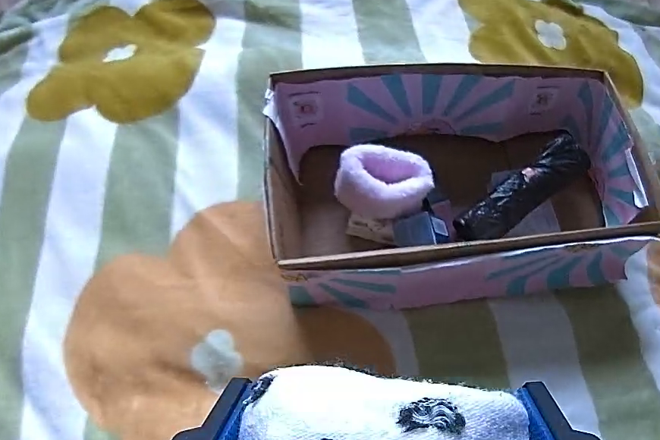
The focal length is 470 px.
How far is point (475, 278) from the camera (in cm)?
36.7
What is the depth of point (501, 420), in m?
0.10
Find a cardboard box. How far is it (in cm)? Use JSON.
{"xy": [474, 121], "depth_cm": 43.0}
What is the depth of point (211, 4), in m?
0.52
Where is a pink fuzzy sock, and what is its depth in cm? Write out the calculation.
Pixel: (378, 183)
Opposite edges: (337, 172), (426, 194)
Span in pixels = sqrt((426 - 337)^2 + (194 - 172)^2) = 92 px
Physical span ≈ 7.2 cm
Distance from the camera = focal length * physical span / span in pixels = 470 * 7.2 / 92 = 36.8 cm
